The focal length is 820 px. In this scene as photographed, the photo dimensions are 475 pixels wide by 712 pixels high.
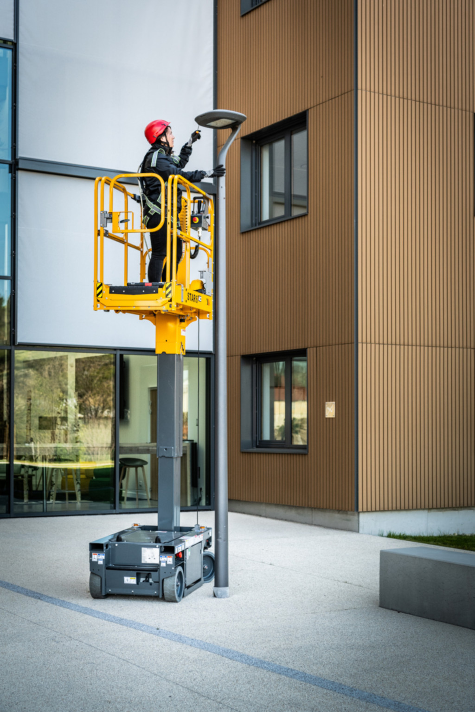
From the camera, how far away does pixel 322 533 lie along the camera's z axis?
11.8m

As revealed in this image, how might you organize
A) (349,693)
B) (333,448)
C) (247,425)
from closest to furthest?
(349,693), (333,448), (247,425)

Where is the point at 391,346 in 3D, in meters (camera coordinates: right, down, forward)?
(2.33, -0.14, 12.41)

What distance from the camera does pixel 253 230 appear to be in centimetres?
1465

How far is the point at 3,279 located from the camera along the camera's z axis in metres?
13.7

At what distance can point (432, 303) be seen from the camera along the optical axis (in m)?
13.0

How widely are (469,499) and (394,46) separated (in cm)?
726

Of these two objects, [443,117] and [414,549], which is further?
[443,117]

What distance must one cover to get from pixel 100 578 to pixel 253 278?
26.3 feet

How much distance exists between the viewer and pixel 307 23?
13602mm

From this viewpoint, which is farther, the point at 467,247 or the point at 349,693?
the point at 467,247

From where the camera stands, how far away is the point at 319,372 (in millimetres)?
12805

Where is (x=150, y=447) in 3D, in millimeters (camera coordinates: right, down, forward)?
(-1578, 1645, 14805)

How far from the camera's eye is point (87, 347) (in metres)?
14.3

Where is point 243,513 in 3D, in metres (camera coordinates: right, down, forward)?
(0.10, 2.77, 14.39)

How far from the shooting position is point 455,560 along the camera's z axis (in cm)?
655

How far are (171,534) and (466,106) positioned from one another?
9.51m

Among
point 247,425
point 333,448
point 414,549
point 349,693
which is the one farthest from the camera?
point 247,425

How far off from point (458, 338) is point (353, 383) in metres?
2.29

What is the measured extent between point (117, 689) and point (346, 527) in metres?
7.40

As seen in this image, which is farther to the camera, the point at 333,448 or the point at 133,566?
the point at 333,448

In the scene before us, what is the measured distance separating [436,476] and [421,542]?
1613mm

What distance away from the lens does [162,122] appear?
8.32m
